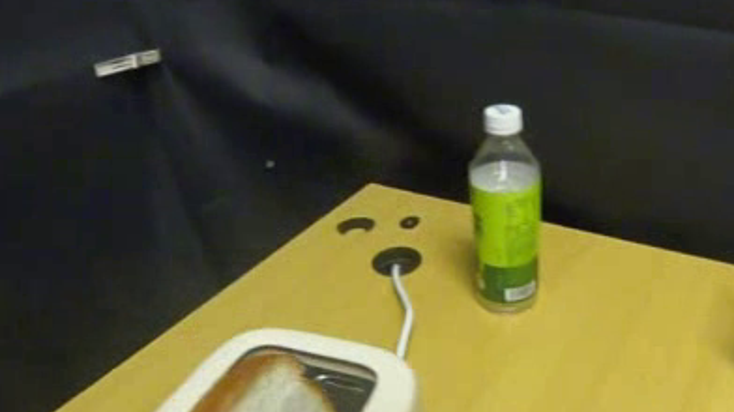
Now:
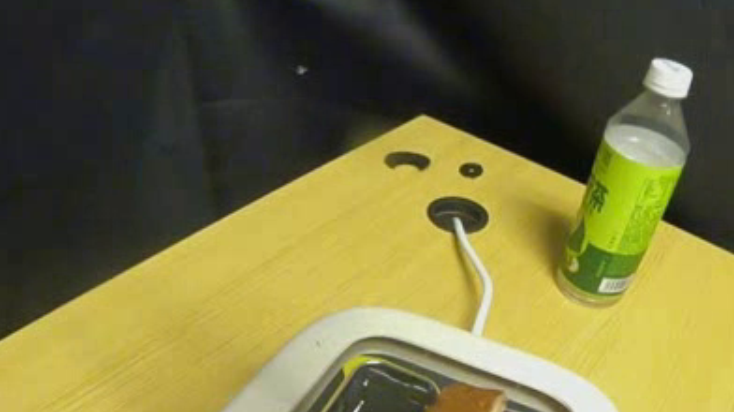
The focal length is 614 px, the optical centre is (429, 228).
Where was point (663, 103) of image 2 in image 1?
[504, 141]
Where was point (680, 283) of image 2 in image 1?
[589, 280]
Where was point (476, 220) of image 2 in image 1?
[412, 262]
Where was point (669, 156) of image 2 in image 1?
[524, 180]
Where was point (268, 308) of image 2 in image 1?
hidden
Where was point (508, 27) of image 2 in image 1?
[414, 94]
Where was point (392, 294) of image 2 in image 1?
[343, 329]
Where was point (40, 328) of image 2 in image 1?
[82, 392]
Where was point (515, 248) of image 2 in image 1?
[445, 279]
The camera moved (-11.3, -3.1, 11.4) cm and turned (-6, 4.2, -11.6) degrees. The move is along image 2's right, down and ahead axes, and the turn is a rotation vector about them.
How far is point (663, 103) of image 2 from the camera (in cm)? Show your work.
Match in image 1: (504, 141)
Lens distortion: too large to triangulate
Estimated depth ≈ 39.2 cm
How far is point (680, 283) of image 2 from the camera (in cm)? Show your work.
Match in image 1: (589, 280)
Lens distortion: too large to triangulate
Estimated depth ≈ 52.9 cm
